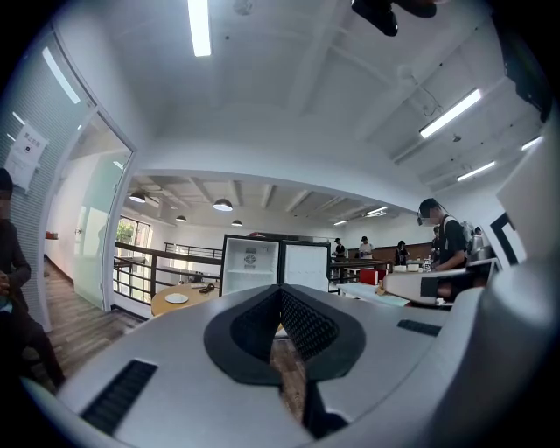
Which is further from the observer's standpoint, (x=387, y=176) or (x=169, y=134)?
(x=387, y=176)

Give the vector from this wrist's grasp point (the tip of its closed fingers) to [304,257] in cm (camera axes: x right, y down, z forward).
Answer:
(18.4, 21.5, 81.6)

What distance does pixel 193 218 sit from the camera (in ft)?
17.841

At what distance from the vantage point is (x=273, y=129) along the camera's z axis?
6.608 ft

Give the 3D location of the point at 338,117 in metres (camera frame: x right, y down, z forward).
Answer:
(1.225, -2.082, 2.141)

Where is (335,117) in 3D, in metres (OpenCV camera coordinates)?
(1.172, -2.082, 2.153)

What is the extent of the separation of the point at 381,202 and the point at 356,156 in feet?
3.484

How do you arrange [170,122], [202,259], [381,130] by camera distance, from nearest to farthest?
[202,259] → [170,122] → [381,130]

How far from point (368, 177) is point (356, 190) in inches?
22.15

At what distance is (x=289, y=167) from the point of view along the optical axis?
189.1cm

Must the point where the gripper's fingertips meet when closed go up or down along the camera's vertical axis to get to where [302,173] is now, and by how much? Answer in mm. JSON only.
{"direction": "up", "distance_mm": 760}

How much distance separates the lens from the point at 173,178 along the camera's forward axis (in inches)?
148.77

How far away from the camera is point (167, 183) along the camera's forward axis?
397.1cm

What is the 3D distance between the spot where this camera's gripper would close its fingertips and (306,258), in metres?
0.873

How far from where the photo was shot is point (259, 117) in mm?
2022

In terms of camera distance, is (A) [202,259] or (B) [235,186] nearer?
(A) [202,259]

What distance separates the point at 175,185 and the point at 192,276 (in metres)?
4.370

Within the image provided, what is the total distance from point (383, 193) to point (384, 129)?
1461mm

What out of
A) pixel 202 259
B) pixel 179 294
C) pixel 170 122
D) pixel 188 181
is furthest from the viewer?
pixel 188 181

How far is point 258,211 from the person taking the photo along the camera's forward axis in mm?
6137

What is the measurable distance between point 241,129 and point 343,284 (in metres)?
2.751

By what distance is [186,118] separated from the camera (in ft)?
5.787

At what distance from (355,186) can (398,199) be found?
1362mm

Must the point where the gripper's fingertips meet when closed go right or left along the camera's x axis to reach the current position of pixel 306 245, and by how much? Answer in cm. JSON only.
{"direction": "right", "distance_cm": 20.6}

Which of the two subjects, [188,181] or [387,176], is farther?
[188,181]

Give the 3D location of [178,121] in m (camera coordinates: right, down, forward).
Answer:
(-1.787, -1.809, 1.728)

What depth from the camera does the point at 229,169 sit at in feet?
5.583
